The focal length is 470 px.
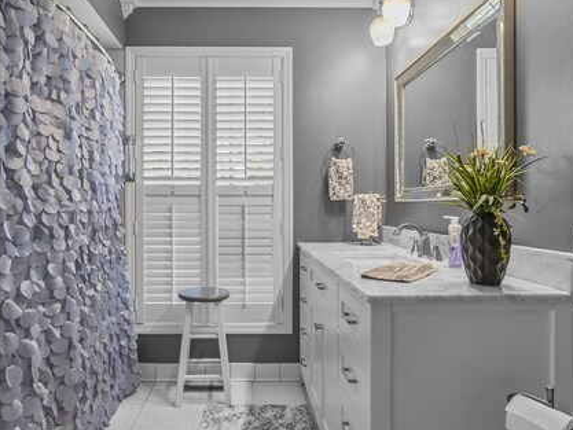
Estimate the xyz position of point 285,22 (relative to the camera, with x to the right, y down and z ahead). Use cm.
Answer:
(-1, -127, 309)

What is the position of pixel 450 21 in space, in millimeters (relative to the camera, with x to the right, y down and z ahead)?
(732, -875, 2169)

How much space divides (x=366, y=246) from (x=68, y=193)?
5.82 feet

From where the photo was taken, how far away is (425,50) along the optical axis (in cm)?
241

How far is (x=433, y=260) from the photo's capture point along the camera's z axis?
2.25 meters

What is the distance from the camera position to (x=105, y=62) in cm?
236

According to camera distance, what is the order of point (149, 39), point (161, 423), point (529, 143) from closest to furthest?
point (529, 143)
point (161, 423)
point (149, 39)

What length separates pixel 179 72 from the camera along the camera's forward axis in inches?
118

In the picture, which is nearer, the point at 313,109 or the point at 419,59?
the point at 419,59

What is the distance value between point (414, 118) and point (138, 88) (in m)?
1.72

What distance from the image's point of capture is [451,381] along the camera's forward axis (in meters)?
1.34

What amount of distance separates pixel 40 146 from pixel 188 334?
146 centimetres

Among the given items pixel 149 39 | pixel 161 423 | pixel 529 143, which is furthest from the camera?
pixel 149 39

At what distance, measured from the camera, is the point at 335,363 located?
6.09 ft

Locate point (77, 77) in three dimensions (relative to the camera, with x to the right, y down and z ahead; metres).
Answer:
(-0.89, -0.59, 1.94)

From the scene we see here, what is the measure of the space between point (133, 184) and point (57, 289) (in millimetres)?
1397

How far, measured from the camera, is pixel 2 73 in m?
1.33

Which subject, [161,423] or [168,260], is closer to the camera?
[161,423]

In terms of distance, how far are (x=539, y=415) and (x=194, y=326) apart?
2140 millimetres

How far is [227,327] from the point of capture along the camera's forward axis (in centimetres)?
307

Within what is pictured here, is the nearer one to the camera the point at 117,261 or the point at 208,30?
the point at 117,261

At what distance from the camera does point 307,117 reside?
10.2 feet

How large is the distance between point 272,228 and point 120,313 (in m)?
1.08
